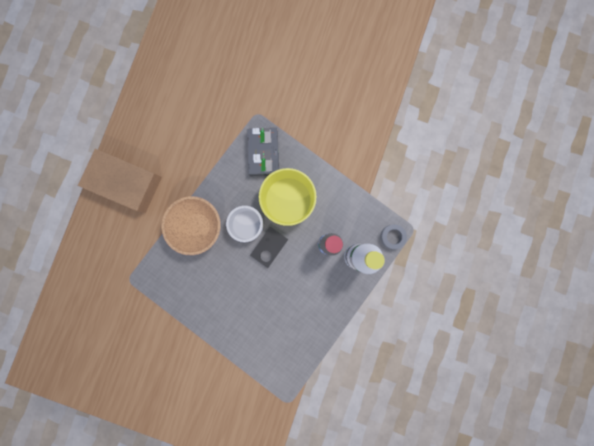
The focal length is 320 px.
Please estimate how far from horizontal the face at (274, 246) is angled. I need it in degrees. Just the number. 0
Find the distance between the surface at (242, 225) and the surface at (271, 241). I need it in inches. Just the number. 3
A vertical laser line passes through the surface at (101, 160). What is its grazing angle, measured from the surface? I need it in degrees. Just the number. 90
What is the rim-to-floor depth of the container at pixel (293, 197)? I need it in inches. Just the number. 2
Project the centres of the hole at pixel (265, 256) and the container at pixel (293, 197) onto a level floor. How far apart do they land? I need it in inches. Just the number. 5
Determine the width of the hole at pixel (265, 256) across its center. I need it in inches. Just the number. 1
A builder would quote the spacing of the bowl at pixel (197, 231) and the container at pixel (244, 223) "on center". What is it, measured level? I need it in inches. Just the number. 4
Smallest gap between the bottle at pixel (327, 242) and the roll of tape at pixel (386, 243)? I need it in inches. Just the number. 4
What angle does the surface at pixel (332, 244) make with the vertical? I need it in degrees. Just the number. 90
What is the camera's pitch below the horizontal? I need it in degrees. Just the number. 86
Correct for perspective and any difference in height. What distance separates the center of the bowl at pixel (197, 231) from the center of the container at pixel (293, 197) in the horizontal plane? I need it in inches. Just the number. 8
